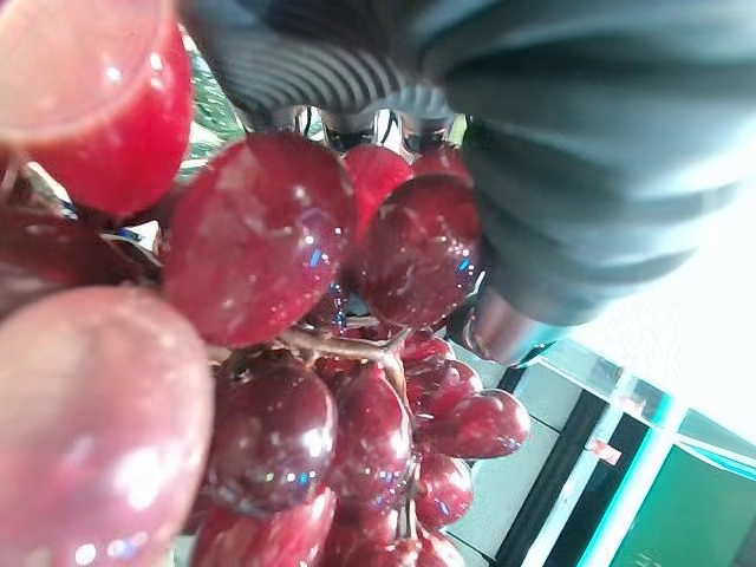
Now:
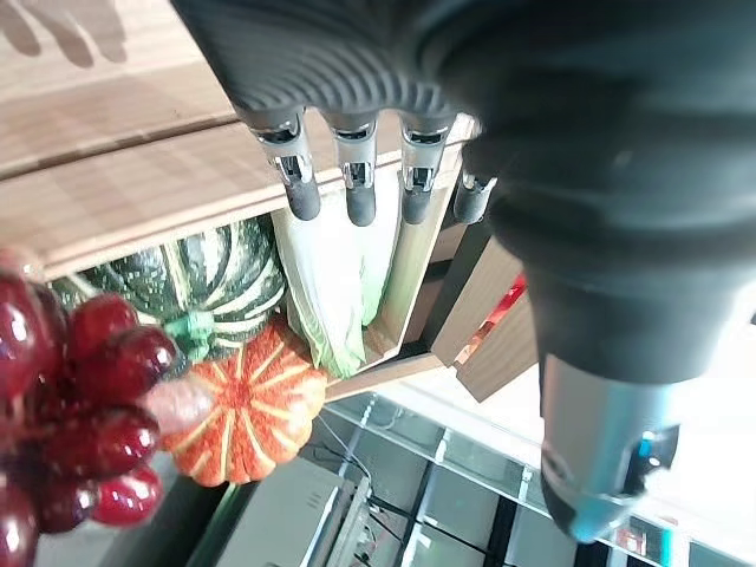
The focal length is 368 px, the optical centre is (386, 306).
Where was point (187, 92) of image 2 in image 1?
out of view
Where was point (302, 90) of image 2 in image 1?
on the gripper
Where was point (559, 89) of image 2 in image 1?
on the gripper
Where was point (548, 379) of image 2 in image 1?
on the gripper
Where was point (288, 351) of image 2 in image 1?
hidden
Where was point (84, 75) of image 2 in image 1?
out of view
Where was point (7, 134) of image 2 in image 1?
out of view
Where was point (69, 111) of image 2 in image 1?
out of view
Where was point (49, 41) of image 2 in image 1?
out of view
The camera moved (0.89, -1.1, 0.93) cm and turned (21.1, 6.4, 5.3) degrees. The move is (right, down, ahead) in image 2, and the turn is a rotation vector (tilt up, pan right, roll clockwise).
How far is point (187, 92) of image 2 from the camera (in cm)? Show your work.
Match in image 1: out of view, so can't triangulate
Depth ≈ 24.8 cm
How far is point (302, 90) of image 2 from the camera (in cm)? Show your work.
Match in image 1: it moves with the camera, so can't triangulate
Depth ≈ 8.0 cm
